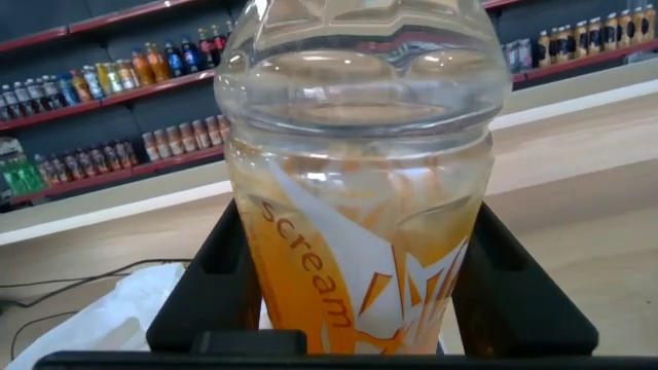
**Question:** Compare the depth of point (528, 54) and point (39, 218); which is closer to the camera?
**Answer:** It's point (39, 218).

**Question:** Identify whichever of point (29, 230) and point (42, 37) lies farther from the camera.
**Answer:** Probably point (42, 37).

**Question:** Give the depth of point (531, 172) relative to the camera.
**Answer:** Roughly 51.3 centimetres.

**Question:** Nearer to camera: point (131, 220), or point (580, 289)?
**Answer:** point (580, 289)

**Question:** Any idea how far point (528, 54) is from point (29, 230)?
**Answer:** Approximately 190.4 centimetres.

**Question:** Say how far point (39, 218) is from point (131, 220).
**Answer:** Around 12.6 centimetres, point to point.

